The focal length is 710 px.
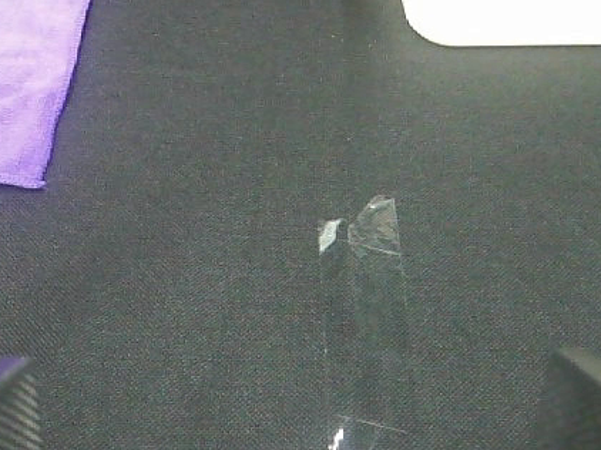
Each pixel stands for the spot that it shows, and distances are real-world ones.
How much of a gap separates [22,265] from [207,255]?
0.097 m

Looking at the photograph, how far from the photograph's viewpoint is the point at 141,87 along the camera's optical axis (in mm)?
446

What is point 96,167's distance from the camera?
0.411m

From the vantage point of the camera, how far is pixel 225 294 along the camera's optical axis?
36.9 cm

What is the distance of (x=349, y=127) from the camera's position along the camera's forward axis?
43.3 centimetres

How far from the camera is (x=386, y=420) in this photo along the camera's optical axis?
33.6 centimetres

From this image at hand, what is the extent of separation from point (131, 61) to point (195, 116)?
6.4cm

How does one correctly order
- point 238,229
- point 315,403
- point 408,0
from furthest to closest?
point 408,0, point 238,229, point 315,403

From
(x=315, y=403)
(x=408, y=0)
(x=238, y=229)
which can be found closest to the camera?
(x=315, y=403)

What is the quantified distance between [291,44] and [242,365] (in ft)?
0.741

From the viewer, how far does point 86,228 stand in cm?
38.8

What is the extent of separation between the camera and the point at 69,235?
38.5cm

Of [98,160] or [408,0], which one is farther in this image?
[408,0]

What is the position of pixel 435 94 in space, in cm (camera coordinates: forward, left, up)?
(45.1, -8.5, 8.2)

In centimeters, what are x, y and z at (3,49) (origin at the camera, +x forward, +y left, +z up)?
(45.5, 19.0, 11.3)

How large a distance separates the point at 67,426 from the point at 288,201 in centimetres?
16.3

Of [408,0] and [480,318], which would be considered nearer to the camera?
[480,318]

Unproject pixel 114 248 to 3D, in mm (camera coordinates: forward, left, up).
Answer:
(382, 100, -13)

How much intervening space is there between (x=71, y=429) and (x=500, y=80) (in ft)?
1.068

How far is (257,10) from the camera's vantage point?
489 millimetres

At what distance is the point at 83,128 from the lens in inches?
16.79

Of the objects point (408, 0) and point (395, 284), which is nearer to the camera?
point (395, 284)

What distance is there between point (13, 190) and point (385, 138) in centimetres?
21.7
